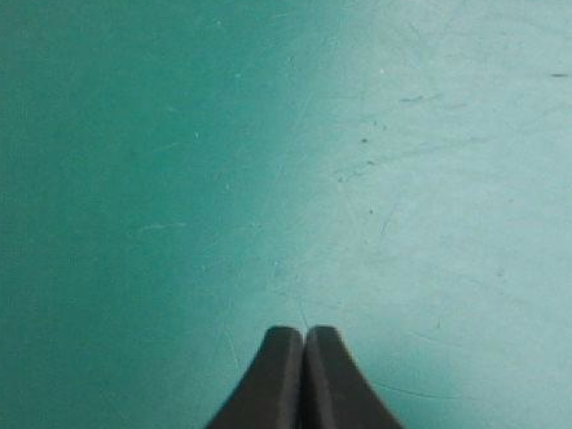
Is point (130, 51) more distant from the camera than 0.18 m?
yes
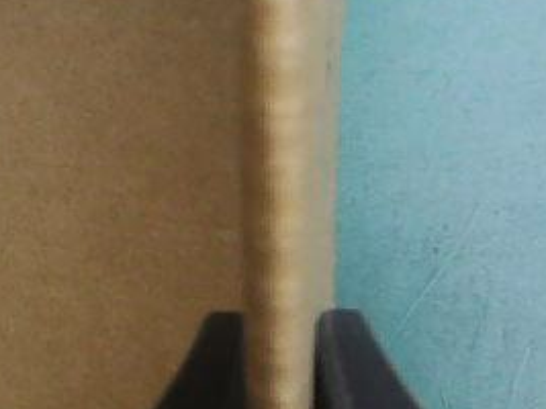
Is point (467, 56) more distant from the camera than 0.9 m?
no
